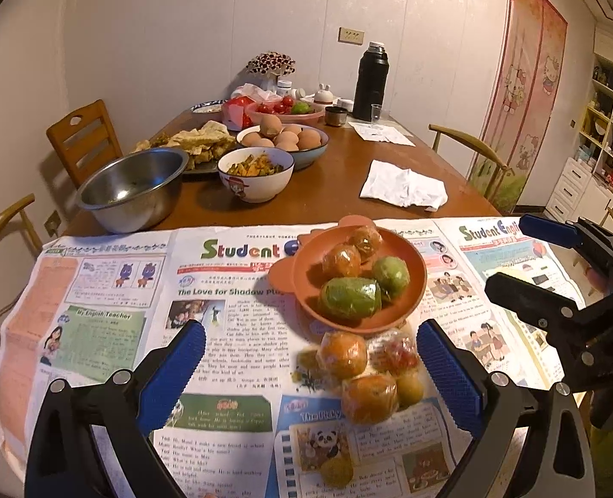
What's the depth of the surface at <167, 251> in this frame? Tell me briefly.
Its depth is about 11.6 in.

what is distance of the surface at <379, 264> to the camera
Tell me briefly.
Roughly 10.0 in.

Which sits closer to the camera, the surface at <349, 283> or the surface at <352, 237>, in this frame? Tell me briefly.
The closer one is the surface at <349, 283>.

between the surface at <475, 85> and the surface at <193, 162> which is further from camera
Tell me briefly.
The surface at <475, 85> sits farther back.

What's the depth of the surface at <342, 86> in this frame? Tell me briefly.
Roughly 42.0 in.

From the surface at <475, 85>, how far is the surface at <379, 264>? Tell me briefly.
63.7 in

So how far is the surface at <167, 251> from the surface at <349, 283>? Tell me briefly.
roughly 8.7 in

